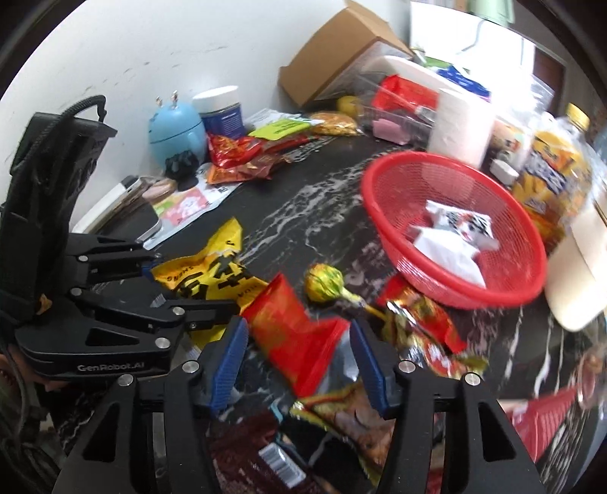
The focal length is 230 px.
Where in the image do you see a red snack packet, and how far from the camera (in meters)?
(296, 334), 0.132 meters

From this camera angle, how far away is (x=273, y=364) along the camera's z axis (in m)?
0.142

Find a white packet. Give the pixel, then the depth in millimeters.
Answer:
(452, 236), 159 millimeters

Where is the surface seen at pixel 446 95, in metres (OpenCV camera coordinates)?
(0.164, -0.182, 0.173)

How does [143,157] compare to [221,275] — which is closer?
[221,275]

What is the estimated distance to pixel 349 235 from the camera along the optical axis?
0.694 feet

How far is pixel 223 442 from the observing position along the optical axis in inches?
3.76

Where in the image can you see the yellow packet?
[213,274]

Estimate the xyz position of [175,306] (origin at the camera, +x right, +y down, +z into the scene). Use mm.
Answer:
(-69, 26, 117)

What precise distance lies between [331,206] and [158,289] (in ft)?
0.620

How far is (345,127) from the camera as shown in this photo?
0.347 meters

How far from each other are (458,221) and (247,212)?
21.0cm

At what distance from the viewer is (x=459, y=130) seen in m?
0.182

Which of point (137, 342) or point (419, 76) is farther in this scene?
point (419, 76)

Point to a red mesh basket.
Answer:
(379, 213)

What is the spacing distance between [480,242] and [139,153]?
456 millimetres

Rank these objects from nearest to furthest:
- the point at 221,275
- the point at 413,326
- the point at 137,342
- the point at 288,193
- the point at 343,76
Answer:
the point at 137,342 < the point at 413,326 < the point at 221,275 < the point at 288,193 < the point at 343,76

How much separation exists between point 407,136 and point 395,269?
287 millimetres

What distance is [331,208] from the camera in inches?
9.29

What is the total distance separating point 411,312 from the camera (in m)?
0.127

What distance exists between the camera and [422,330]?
0.112m
